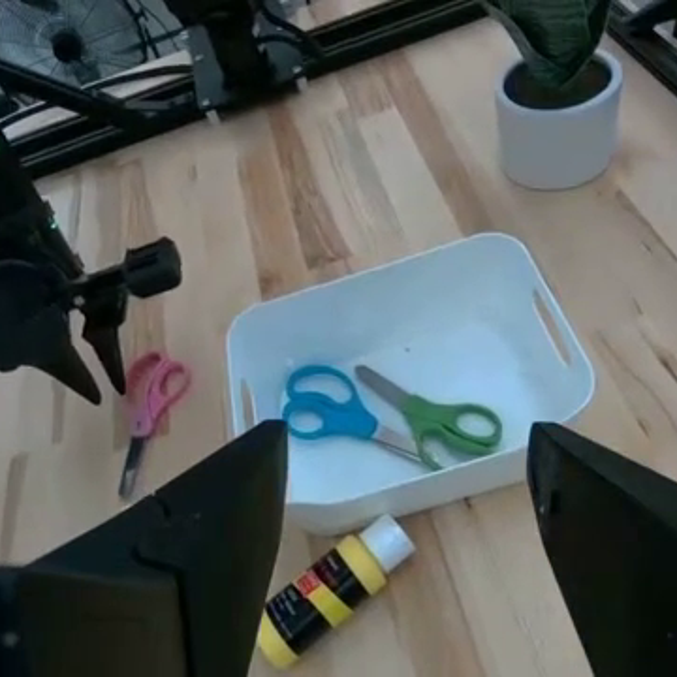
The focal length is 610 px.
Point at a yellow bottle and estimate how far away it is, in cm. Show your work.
Pixel: (316, 602)
Opposite edges: (312, 567), (350, 613)
Span in the image = sqrt((350 - 312)**2 + (613 - 567)**2) = 60 px
Real span ~ 3.2 cm
Depth = focal length * real span / span in the image = 610 * 3.2 / 60 = 32.5 cm
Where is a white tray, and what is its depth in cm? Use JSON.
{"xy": [429, 318], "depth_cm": 43.5}
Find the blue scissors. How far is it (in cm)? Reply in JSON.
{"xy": [345, 416], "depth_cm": 41.7}
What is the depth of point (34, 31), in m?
2.290
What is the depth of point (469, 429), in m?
0.396
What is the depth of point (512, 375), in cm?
41.5
